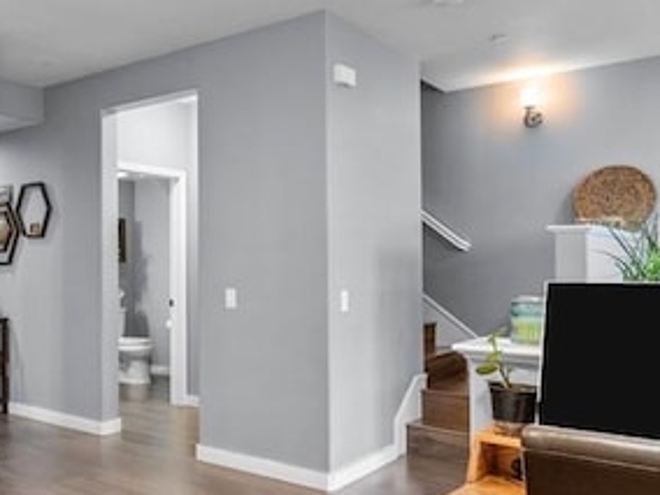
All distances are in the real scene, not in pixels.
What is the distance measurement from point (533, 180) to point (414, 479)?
2.80m

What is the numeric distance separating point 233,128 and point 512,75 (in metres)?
2.63

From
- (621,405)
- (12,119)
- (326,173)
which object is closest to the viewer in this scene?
(621,405)

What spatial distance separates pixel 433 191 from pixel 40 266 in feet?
11.3

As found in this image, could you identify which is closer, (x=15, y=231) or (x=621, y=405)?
(x=621, y=405)

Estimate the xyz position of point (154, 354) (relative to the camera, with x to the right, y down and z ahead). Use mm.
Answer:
(-1909, 1155, 7129)

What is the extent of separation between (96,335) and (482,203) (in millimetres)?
3376

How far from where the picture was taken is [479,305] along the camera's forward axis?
19.9 ft

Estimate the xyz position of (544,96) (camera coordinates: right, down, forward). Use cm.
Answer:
(162, -119, 583)

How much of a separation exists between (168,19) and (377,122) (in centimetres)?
145

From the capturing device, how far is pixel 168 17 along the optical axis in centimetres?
378

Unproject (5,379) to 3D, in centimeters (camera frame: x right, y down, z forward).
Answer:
(-269, 110, 525)

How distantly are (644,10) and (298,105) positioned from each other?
208 centimetres

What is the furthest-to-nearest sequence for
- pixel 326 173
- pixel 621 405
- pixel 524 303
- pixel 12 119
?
pixel 12 119
pixel 326 173
pixel 524 303
pixel 621 405

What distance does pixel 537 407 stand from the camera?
5.57 feet

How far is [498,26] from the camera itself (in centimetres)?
449

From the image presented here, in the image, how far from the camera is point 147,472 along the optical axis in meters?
3.90

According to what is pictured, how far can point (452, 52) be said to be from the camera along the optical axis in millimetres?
4959

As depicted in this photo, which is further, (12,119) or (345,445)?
(12,119)

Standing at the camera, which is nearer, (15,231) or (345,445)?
(345,445)

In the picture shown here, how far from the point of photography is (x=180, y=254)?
6.04m

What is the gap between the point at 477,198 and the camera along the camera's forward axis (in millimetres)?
6125

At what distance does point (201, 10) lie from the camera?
3.72 meters
